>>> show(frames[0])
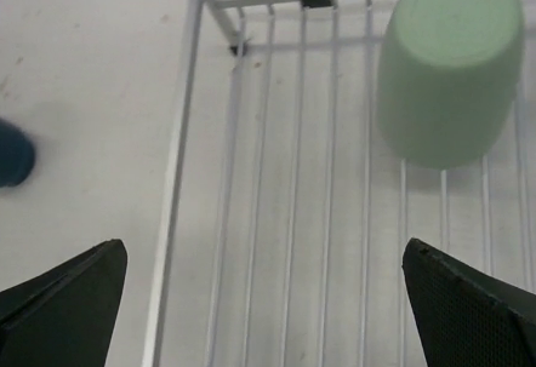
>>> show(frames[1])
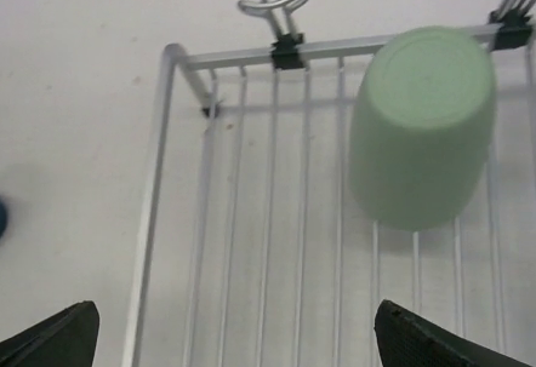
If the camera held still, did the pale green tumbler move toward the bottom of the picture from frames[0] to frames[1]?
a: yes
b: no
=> a: yes
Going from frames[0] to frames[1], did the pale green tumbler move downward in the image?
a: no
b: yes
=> b: yes
